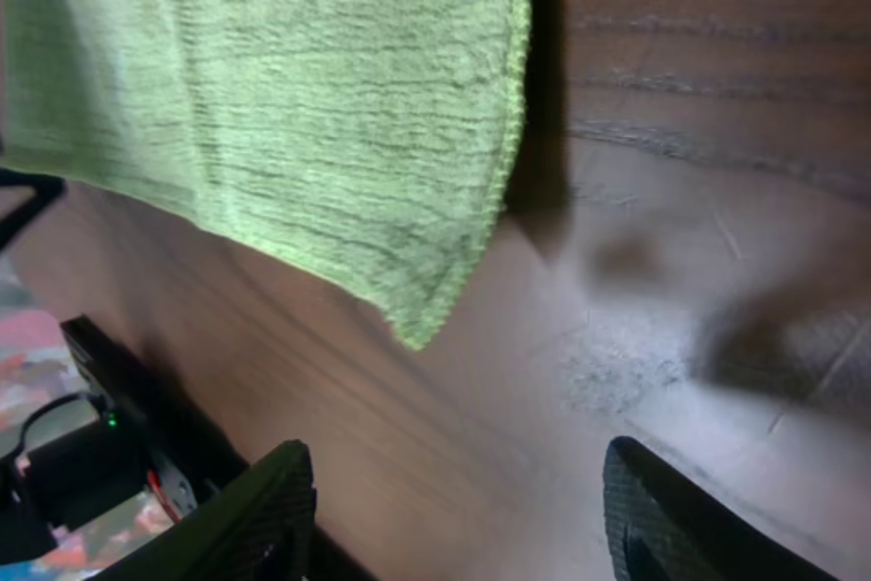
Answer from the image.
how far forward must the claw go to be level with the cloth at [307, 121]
9.2 cm

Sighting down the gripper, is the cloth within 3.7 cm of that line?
no

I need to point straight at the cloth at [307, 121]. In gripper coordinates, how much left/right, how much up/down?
left: 4.4 cm; up: 5.1 cm

